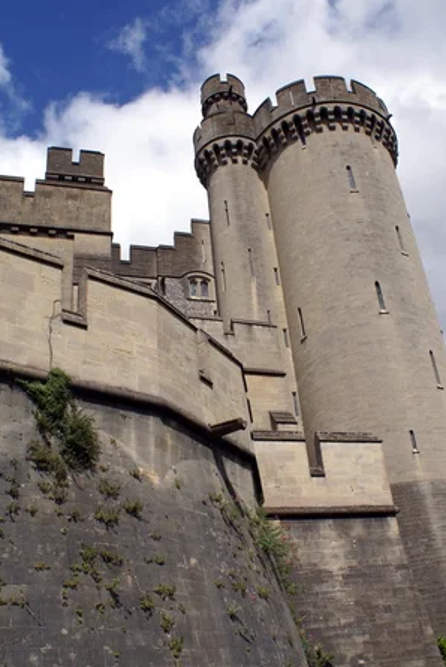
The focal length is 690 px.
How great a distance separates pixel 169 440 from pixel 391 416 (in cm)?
936

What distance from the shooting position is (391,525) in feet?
46.5

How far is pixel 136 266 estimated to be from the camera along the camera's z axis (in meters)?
28.1

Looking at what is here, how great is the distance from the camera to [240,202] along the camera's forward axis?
2604 cm

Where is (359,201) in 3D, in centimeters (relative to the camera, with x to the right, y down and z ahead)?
(449, -434, 2238)

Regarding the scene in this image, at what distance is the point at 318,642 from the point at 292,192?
1586cm

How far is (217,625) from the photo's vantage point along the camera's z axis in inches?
360

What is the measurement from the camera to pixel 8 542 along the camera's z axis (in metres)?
8.00

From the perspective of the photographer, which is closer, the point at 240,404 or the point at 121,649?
the point at 121,649

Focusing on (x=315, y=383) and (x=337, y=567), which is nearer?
(x=337, y=567)

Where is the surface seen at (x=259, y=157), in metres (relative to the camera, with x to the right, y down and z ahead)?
(1.42, -6.77, 26.54)

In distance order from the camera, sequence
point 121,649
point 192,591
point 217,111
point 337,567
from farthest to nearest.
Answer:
point 217,111
point 337,567
point 192,591
point 121,649

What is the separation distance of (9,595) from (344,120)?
2080 cm

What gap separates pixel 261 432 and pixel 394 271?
29.4ft

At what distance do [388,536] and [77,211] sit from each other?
10.1m

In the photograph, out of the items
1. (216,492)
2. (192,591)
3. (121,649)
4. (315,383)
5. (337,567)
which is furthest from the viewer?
(315,383)

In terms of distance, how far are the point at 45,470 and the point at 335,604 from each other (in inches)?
265

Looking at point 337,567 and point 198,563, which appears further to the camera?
point 337,567

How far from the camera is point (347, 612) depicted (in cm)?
1274

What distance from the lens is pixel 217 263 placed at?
26.3m

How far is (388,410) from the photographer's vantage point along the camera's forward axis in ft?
60.7

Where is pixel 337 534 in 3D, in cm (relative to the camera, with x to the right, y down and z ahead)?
(233, 409, 1374)

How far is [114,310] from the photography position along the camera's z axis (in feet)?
37.0
